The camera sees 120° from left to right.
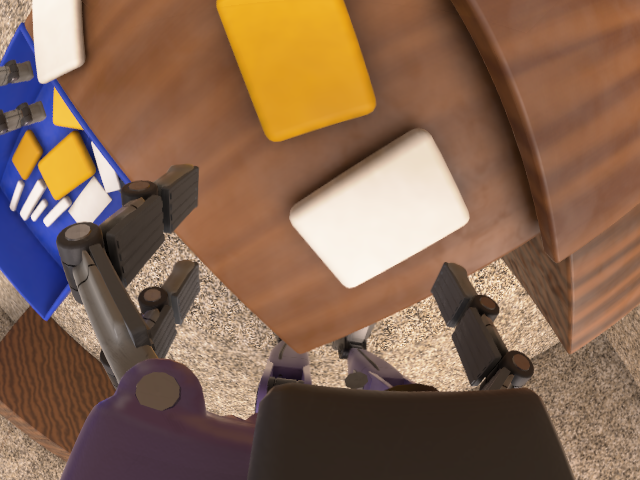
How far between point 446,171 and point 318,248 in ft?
0.420

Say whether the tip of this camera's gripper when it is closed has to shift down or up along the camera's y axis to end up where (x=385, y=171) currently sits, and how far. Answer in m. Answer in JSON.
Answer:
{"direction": "up", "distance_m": 0.062}

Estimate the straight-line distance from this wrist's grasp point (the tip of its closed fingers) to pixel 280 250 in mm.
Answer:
154

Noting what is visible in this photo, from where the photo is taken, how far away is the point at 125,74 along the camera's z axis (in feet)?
0.693

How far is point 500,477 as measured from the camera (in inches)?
0.66

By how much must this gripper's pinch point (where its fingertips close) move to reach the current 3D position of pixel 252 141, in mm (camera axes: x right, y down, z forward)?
(-59, -93, 94)

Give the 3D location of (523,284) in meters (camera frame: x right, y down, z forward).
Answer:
(0.411, 0.090, 0.519)

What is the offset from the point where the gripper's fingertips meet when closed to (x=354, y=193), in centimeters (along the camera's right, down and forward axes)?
(2.7, -4.6, 8.8)

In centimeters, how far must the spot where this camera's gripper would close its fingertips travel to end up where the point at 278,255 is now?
15.8

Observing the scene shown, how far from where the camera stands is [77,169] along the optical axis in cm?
62.5

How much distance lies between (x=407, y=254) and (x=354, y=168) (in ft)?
0.303

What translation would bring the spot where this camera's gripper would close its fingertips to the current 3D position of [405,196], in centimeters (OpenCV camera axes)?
(6.9, -4.4, 8.8)

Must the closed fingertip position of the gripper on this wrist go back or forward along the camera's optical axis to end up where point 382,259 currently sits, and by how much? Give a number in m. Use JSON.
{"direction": "forward", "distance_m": 0.119}

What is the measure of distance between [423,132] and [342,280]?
15.2 centimetres

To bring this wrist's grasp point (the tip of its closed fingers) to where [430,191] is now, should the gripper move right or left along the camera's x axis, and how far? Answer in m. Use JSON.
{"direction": "right", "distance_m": 0.090}

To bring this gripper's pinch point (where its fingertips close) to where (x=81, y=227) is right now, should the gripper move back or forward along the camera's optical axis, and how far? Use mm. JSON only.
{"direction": "back", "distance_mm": 84}

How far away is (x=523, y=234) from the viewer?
289 mm

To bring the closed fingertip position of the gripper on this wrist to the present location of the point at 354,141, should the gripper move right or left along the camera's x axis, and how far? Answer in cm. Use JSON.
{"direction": "right", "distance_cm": 2.8}

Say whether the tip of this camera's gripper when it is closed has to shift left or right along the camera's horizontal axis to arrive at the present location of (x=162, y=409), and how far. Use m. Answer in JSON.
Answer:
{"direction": "left", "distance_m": 0.025}

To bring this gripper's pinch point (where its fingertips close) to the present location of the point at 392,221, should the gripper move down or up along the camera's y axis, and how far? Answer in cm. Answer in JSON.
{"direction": "up", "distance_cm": 2.4}
